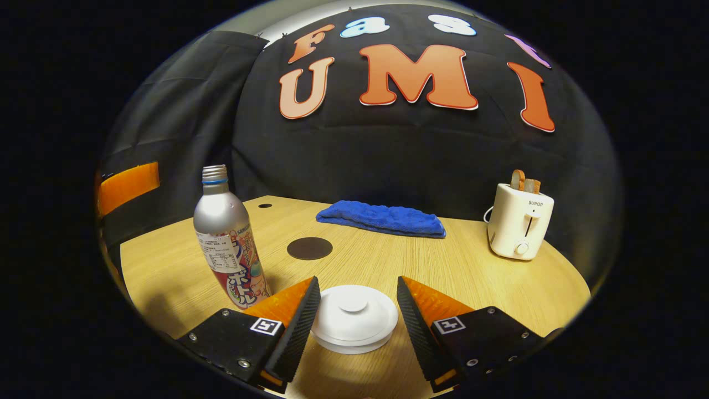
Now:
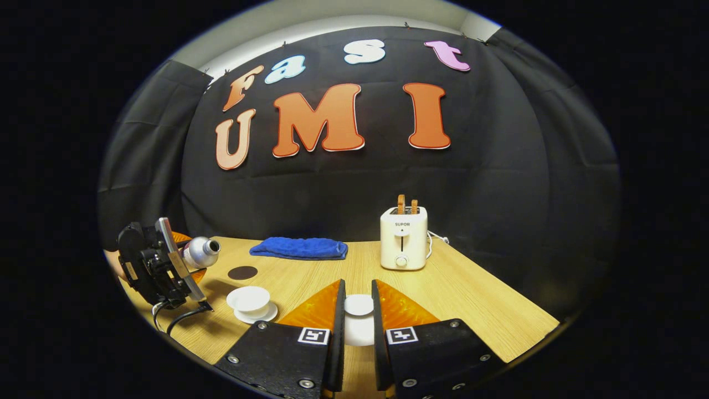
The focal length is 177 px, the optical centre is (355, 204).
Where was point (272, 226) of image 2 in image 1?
[343, 189]
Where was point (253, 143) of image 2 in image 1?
[331, 91]
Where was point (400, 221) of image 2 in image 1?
[532, 199]
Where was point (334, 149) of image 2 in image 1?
[443, 104]
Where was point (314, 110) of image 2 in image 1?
[415, 62]
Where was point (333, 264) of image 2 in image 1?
[434, 244]
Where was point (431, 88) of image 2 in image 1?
[531, 72]
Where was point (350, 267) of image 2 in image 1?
[456, 250]
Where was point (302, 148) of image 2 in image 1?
[400, 98]
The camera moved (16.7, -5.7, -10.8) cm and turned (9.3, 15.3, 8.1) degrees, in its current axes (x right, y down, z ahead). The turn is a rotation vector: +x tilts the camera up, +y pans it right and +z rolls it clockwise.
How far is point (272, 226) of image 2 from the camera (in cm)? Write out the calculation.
Same point in image 1: (343, 189)
Lens distortion: too large to triangulate
Estimated depth: about 71.1 cm
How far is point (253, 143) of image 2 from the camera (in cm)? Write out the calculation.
Same point in image 1: (331, 91)
Lens distortion: too large to triangulate
Estimated depth: about 65.7 cm
